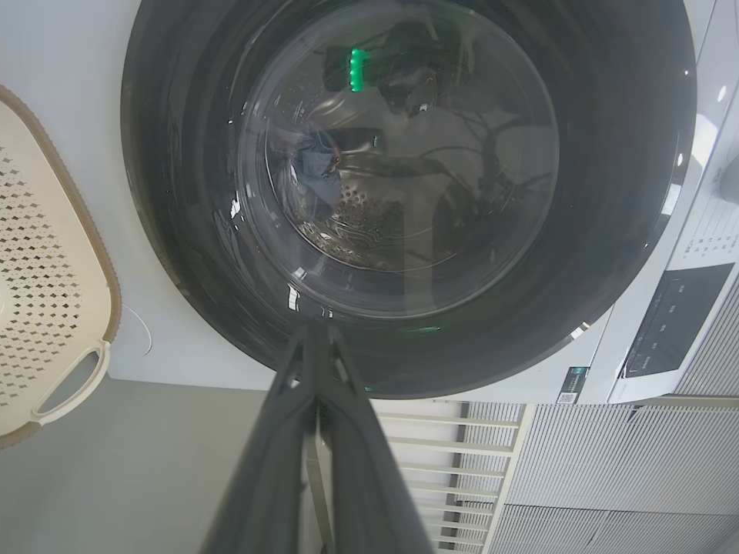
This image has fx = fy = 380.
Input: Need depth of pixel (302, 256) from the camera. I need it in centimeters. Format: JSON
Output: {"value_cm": 42.3}
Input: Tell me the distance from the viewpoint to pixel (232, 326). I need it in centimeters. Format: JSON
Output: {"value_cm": 38.5}
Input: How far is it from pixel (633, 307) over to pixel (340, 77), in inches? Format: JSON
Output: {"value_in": 14.5}
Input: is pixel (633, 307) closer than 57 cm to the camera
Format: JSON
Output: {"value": true}
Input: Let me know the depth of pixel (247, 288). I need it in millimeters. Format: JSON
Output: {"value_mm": 372}
